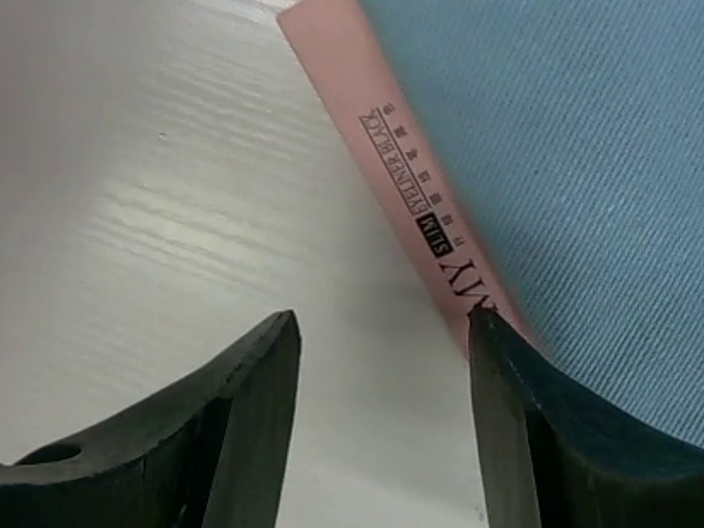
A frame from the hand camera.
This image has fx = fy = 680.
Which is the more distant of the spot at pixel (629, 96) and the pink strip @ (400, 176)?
pink strip @ (400, 176)
